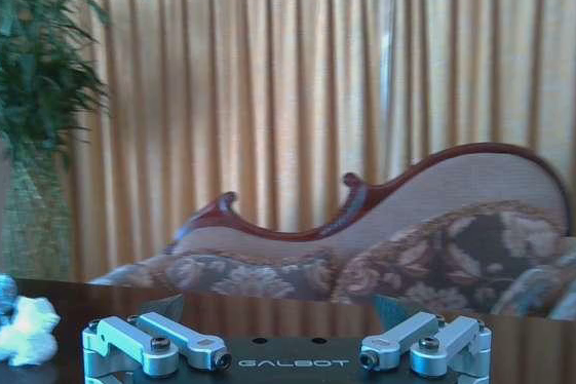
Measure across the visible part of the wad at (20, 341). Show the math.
True span ≈ 8.0 cm
Opposite edges: (0, 362), (53, 308)
Span in the image = √((53 - 0)² + (362 - 308)²) = 76 px
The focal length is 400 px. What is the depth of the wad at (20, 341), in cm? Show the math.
Depth = focal length × true span / span in the image = 400 × 8.0 / 76 = 42.1 cm
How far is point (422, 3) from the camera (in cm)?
206.0
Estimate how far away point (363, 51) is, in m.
2.137
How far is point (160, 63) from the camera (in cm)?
249.2
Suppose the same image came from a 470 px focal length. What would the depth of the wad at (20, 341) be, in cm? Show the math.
Depth = focal length × true span / span in the image = 470 × 8.0 / 76 = 49.5 cm
